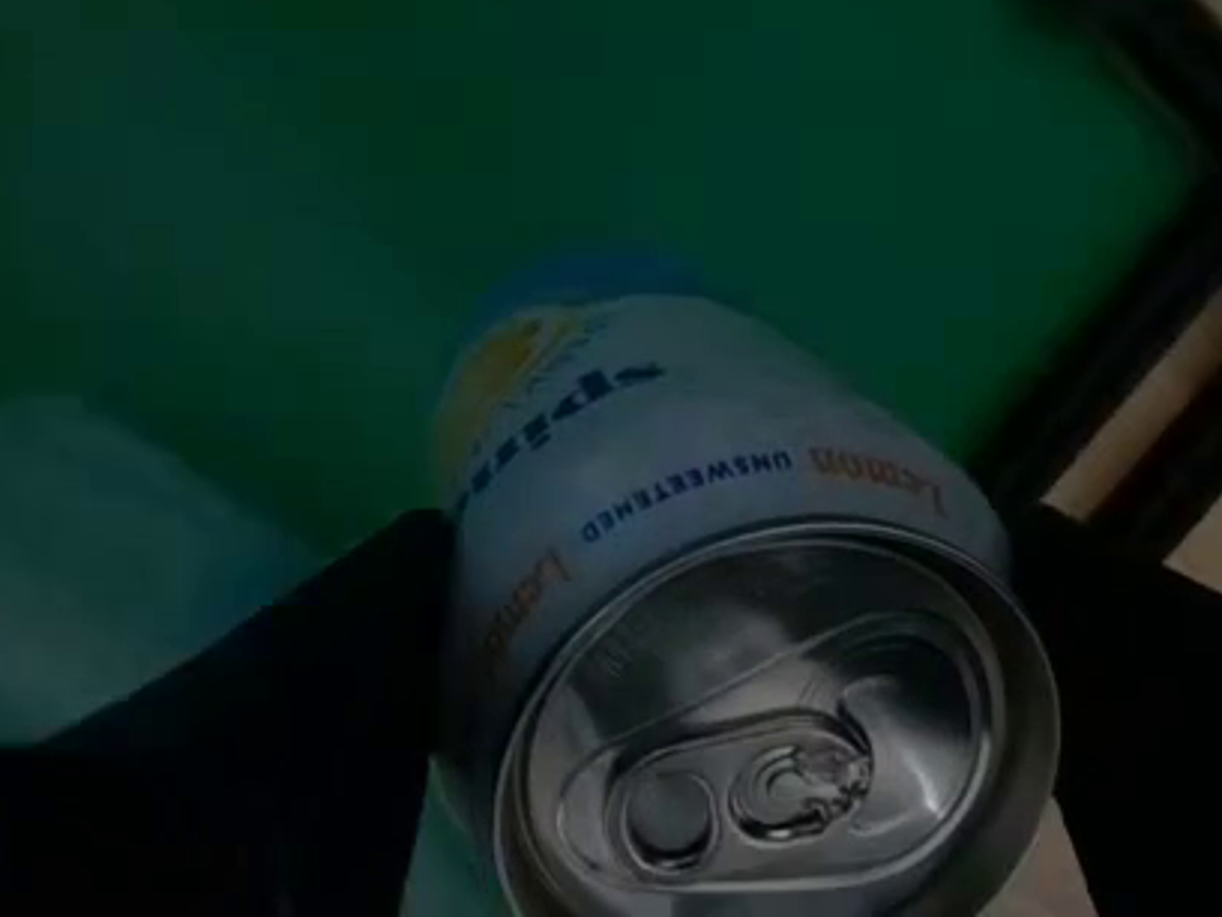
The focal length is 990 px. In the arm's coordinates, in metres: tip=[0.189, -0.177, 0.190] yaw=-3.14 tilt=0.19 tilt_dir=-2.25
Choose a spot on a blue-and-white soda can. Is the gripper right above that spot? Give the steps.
Blue-and-white soda can: pixel (696, 486)
Where the gripper would land: (709, 548)
Gap right in the picture ≈ -0.006 m
Gap up in the picture ≈ 0.013 m
Picture right, in the arm's axes = (cos(yaw), sin(yaw)) = (cos(-3.14), sin(-3.14)) = (-1.000, -0.002)
Picture up, in the arm's axes = (-sin(yaw), cos(yaw)) = (0.002, -1.000)
Move = gap right × picture right + gap up × picture up = -0.006 × (-1.000, -0.002) + 0.013 × (0.002, -1.000) = (0.006, -0.013) m
New position = tip + move = (0.189, -0.177) + (0.006, -0.013) = (0.195, -0.190) m
Distance to move = √(0.006² + (-0.013)²) = 0.014 m
Lined up (within 0.02 m)? 0.014 < 0.02, so yes
